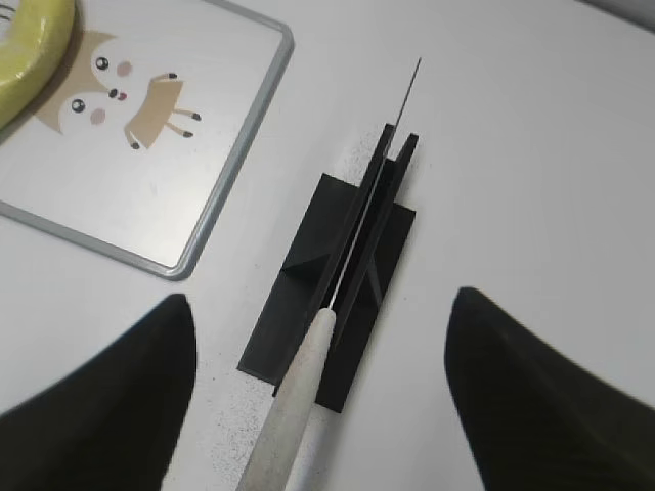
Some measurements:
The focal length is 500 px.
Vector, fingertips to the handle, camera axes x right, y down, z forward, centimeters. (-2.3, 7.2, 8.5)
